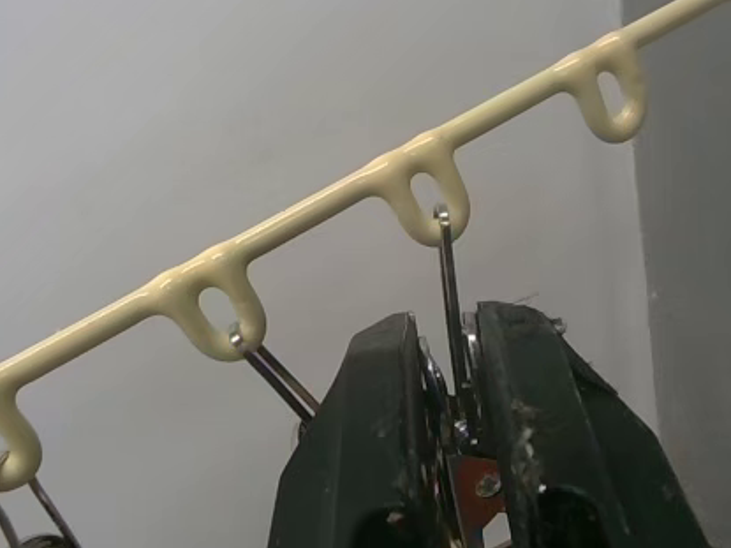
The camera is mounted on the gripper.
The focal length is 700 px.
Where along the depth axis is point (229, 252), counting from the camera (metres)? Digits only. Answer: 0.129
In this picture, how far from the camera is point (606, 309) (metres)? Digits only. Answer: 0.971
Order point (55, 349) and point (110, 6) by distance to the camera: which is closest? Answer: point (55, 349)
